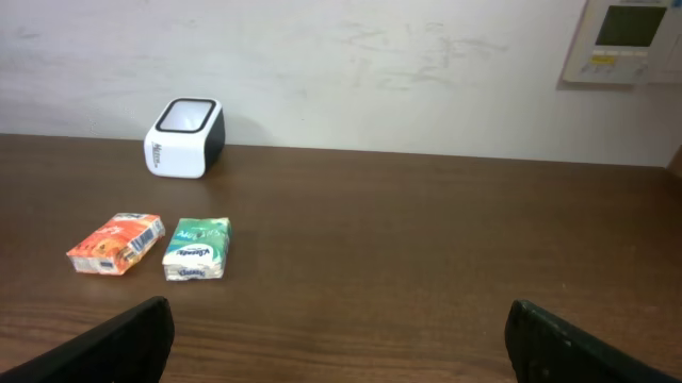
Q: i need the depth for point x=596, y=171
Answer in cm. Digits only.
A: 59.7
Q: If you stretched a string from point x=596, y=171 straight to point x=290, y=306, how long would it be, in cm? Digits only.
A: 58.6
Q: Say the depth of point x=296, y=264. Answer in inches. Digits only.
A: 14.3
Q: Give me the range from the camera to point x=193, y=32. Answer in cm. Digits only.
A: 54.9
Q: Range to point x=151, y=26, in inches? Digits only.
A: 21.5
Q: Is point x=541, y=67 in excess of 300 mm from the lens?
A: Yes
